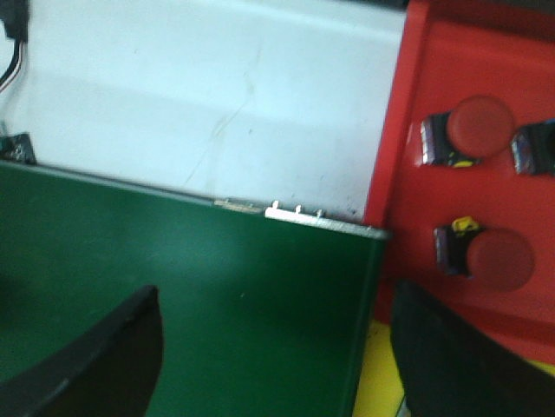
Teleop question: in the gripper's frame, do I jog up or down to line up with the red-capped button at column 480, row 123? Go up.
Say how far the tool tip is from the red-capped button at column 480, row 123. About 19.1 centimetres straight-line.
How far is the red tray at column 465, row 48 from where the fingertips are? The gap is 28.9 centimetres.
